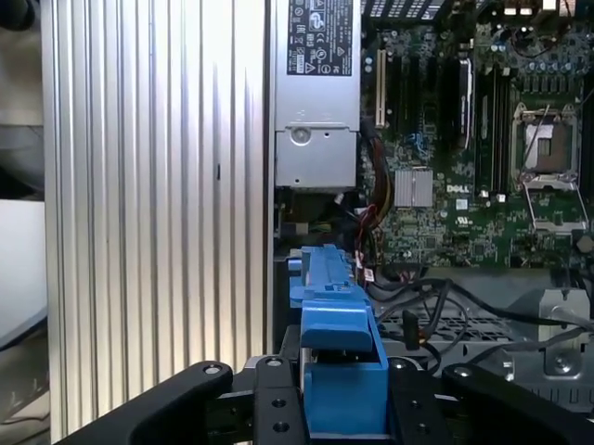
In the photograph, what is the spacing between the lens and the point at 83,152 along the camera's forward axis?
1.484ft

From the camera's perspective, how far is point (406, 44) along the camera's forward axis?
0.421 meters

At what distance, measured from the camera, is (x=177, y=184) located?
454 mm

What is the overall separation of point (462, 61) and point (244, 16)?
0.263 meters

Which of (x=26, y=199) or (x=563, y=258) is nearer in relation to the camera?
(x=563, y=258)

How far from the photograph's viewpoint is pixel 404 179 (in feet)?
1.392

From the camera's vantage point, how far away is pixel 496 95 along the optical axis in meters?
0.414

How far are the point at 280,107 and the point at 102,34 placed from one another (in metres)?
0.318

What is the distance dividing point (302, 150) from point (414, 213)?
203 millimetres

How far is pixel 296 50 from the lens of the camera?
0.282m

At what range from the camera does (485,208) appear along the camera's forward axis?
1.419ft

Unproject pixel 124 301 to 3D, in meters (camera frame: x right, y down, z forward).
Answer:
(-0.216, 0.094, 0.460)

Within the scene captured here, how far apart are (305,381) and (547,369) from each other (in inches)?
14.37

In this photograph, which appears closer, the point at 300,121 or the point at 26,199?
the point at 300,121

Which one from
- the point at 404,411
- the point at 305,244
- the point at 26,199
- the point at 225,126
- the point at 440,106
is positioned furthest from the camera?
the point at 26,199

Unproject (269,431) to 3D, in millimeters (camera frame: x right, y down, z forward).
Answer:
(-6, 45, 81)

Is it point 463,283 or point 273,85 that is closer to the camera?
point 273,85

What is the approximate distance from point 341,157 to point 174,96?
10.62 inches

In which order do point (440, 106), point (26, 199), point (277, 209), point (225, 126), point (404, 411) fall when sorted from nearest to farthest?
point (404, 411)
point (277, 209)
point (440, 106)
point (225, 126)
point (26, 199)

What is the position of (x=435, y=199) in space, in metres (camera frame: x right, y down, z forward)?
(0.164, -0.033, 0.431)

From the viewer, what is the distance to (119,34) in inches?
17.69

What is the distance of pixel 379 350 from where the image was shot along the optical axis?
0.113 metres

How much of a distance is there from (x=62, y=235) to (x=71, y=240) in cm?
1.5
